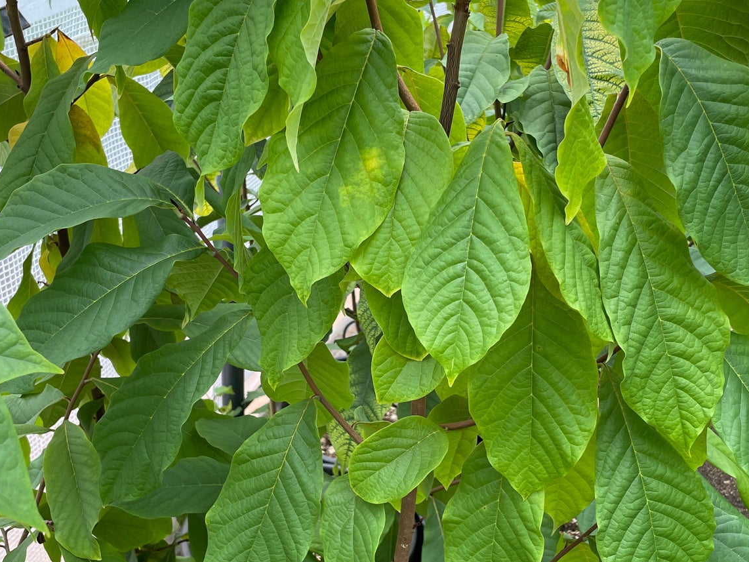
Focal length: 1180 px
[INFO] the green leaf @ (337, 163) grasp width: 93 millimeters
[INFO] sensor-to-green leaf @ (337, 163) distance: 836 millimeters
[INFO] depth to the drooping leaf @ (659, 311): 837 millimeters
